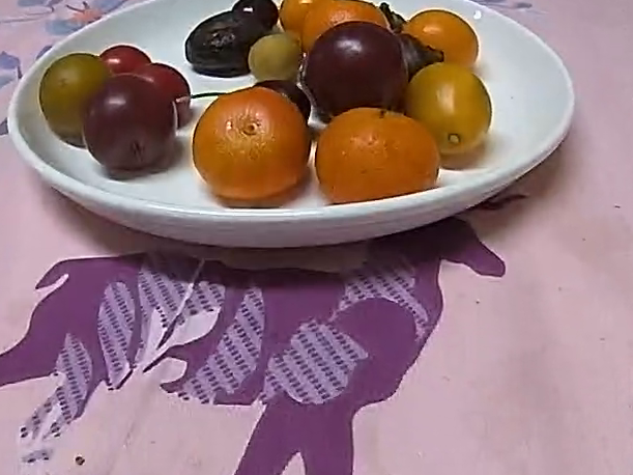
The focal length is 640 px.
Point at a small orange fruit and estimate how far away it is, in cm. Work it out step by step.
Pixel: (370, 152)
Endpoints: (316, 158), (436, 148)
Apparent size = sqrt((436 - 316)^2 + (158 - 148)^2) = 120 px
Real size: about 4.1 cm
Distance = focal length * real size / apparent size = 640 * 4.1 / 120 = 21.9 cm
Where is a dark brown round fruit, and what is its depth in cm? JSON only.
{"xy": [352, 68], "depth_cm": 22.5}
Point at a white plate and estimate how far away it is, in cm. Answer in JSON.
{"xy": [508, 45], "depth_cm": 30.7}
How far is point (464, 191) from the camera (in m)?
0.20
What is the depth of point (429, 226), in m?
0.23
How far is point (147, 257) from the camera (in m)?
0.22
